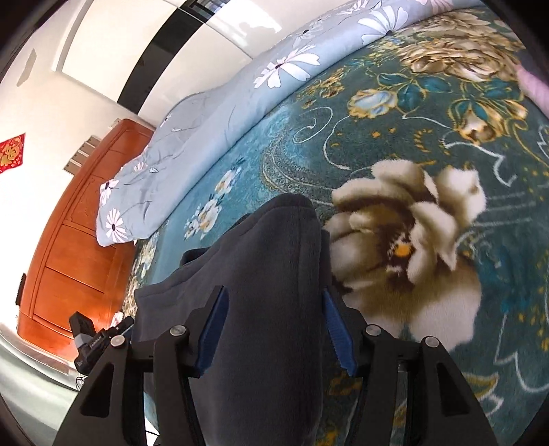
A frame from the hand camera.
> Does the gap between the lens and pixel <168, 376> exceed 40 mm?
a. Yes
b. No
a
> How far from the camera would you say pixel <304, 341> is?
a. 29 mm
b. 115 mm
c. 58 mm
b
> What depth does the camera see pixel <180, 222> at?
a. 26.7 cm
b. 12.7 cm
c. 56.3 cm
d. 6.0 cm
c
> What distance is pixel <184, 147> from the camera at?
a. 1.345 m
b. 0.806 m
b
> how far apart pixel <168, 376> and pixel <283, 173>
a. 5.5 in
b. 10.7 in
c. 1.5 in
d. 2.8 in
b
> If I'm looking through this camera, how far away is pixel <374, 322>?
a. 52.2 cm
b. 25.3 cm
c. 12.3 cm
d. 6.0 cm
c
